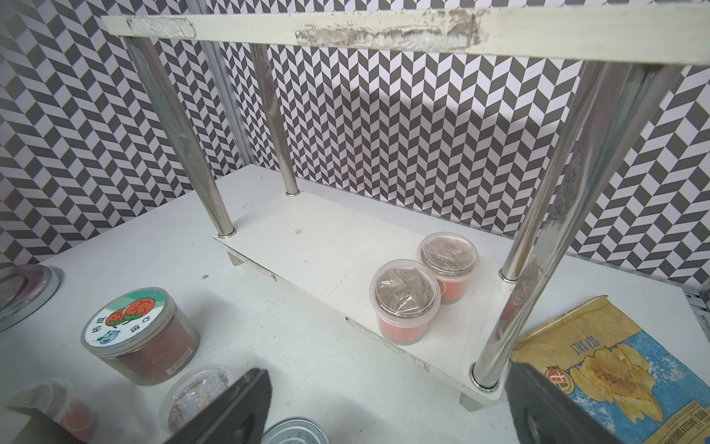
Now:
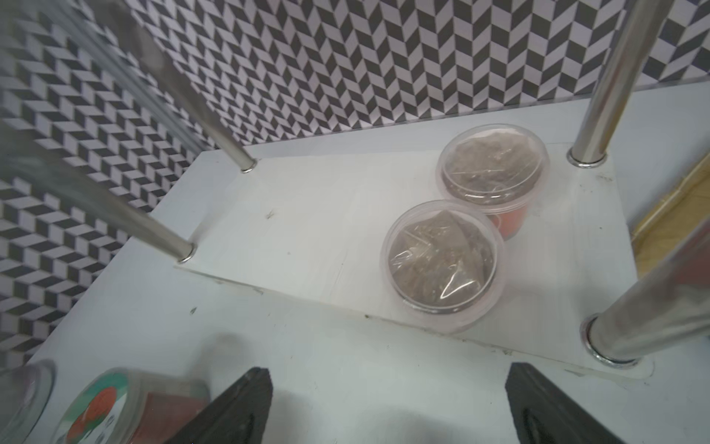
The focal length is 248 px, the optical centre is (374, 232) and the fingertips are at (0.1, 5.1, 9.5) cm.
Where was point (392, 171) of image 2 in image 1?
[392, 237]
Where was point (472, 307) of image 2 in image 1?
[413, 318]
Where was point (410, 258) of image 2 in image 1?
[389, 285]
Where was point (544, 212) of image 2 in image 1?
[474, 297]
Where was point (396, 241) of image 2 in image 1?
[384, 273]
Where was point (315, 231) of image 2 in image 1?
[328, 254]
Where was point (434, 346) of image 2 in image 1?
[382, 362]
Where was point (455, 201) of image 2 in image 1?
[423, 266]
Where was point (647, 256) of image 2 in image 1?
[527, 349]
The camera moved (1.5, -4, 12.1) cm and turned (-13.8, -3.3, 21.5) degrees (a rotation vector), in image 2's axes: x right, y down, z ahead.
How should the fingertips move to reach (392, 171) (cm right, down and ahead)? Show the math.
In image 1: (392, 237)
Lens distortion: small
Without the rotation = (392, 237) rotated by (13.8, 3.3, -21.5) degrees = (396, 168)
Shift in x = 396 - 392 = 4 px, too small to triangulate
Estimated depth: about 30.9 cm
Right of the camera: about 2.3 cm
Down from the camera: about -7.2 cm
Offset = (right, down, depth) - fingertips = (2.3, -7.2, 30.9) - (0.1, 5.1, 9.5) = (2.2, -12.3, 21.4) cm
Would the fingertips close on that exact spot? no
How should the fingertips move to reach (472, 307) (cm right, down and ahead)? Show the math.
In image 1: (413, 318)
Lens distortion: small
Without the rotation = (413, 318) rotated by (13.8, 3.3, -21.5) degrees = (443, 235)
Shift in y = 235 - 307 = -72 px
Pixels from centre = 235 - 232 = 3 px
Depth = (focal length * move down - pixels from centre * move ahead) / shift = (248 * (-4) - 3 * 12.1) / (-72) = (-992 - 36.3) / (-72) = -1028.3 / (-72) = 14.3 cm
Right of the camera: about 5.6 cm
Down from the camera: about 4.0 cm
Offset = (right, down, depth) - fingertips = (5.6, 4.0, 14.3) - (0.1, 5.1, 9.5) = (5.5, -1.1, 4.8) cm
Would the fingertips close on that exact spot? no
